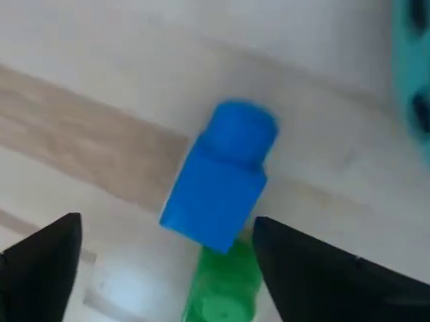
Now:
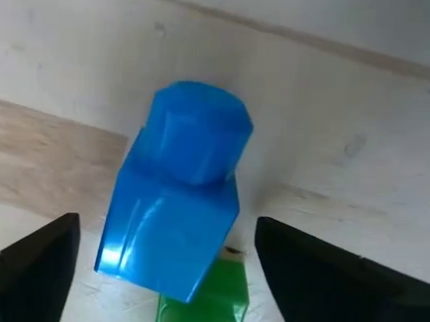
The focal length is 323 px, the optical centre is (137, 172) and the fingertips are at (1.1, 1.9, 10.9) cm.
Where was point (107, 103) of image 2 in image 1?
[178, 112]
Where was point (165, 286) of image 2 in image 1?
[207, 239]
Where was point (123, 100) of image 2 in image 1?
[190, 111]
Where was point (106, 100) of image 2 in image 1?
[178, 110]
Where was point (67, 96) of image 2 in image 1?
[150, 104]
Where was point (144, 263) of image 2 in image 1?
[193, 220]
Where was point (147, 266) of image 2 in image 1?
[195, 223]
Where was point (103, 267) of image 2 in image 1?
[164, 221]
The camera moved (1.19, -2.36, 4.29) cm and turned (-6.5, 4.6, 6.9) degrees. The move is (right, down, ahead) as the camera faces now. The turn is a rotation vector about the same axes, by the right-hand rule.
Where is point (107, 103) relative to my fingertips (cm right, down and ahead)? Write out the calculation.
In image 1: (178, 112)
Lens distortion: small
Without the rotation = (178, 112) rotated by (6.5, -4.6, -6.9) degrees = (143, 71)
Disparity in x = 143 - 107 = 36 px
Pixels from centre = 143 - 137 = 6 px
Depth = (focal length * move right - pixels from centre * move ahead) / disparity = (323 * 1.19 - 6 * 4.29) / 36 = (384.37 - 25.74) / 36 = 358.63 / 36 = 10.0 cm
Right of the camera = (x - centre x) * depth / focal length = (107 - 137) * 10.0 / 323 = -0.9 cm
Down from the camera = (y - centre y) * depth / focal length = (103 - 172) * 10.0 / 323 = -2.1 cm
From the fingertips = (right, down, depth) - fingertips = (-0.9, -2.1, 10.0) - (1.1, 1.9, 10.9) = (-2.0, -4.0, -0.9) cm
Would the fingertips close on that exact spot? no
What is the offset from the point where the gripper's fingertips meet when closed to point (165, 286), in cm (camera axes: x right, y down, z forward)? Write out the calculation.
In image 1: (207, 239)
Lens distortion: small
Without the rotation = (207, 239) rotated by (6.5, -4.6, -6.9) degrees = (185, 194)
Disparity in y = 194 - 286 = -92 px
Pixels from centre = 194 - 172 = 22 px
Depth = (focal length * move down - pixels from centre * move ahead) / disparity = (323 * (-2.36) - 22 * 4.29) / (-92) = (-762.28 - 94.38) / (-92) = -856.66 / (-92) = 9.3 cm
Right of the camera = (x - centre x) * depth / focal length = (165 - 137) * 9.3 / 323 = 0.8 cm
Down from the camera = (y - centre y) * depth / focal length = (286 - 172) * 9.3 / 323 = 3.3 cm
From the fingertips = (right, down, depth) - fingertips = (0.8, 3.3, 9.3) - (1.1, 1.9, 10.9) = (-0.3, 1.4, -1.6) cm
Would the fingertips close on that exact spot? yes
